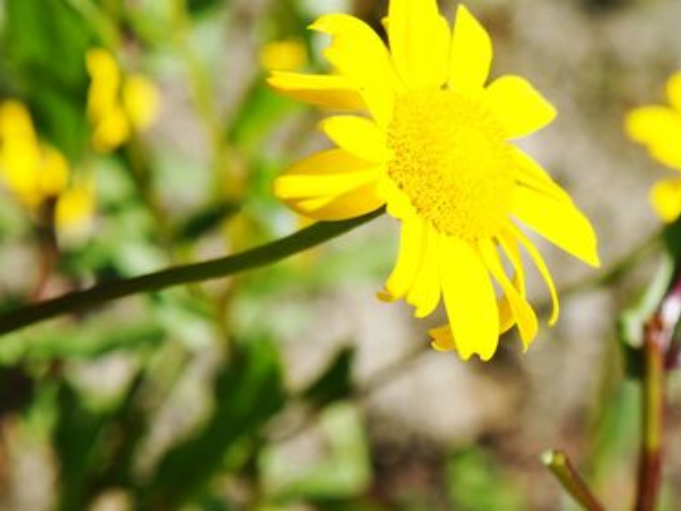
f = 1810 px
depth to the yellow disc floret at (451, 163) (inches) = 6.6
distant one of the spot at pixel (429, 152), the spot at pixel (72, 15) = spot at pixel (72, 15)
3D distance between the spot at pixel (72, 15) and the yellow disc floret at (451, 163) (inches) = 2.2
the spot at pixel (499, 170) z-depth (inches) = 6.9
the spot at pixel (377, 90) observed depth (inches) = 6.4
direct distance the spot at pixel (429, 152)–the spot at pixel (499, 170) (inches) = 0.4
